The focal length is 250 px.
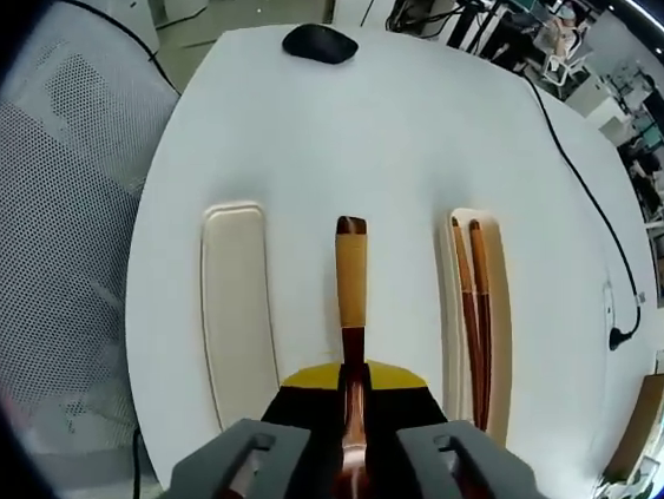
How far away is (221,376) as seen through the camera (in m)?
0.147

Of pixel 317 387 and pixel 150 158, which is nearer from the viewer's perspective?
pixel 317 387

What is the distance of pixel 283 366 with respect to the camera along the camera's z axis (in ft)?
0.507

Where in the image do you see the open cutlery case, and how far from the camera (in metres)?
[499, 330], 0.156 metres

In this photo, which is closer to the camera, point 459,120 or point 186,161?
point 186,161

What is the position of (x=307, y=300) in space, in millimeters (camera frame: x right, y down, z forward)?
(-17, 35, 169)

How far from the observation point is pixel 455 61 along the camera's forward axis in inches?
11.37

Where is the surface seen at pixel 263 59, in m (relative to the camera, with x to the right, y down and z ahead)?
(-0.093, -0.246, 0.245)

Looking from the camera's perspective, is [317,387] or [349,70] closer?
[317,387]

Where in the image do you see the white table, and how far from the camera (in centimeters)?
[372, 130], 21.7 centimeters

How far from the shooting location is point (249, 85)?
0.227 m

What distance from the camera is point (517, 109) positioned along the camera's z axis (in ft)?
0.893

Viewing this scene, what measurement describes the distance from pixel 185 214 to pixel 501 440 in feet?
1.057

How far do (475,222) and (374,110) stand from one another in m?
0.150

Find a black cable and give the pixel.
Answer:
[580, 178]

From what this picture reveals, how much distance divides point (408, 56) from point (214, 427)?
1.586ft

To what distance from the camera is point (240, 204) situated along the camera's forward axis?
0.184 meters

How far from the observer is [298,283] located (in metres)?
0.172

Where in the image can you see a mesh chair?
(53,212)

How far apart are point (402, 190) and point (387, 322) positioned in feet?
0.357

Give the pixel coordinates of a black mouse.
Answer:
(321, 44)

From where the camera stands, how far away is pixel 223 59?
245 mm

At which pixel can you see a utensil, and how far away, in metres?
(350, 271), 0.121 metres
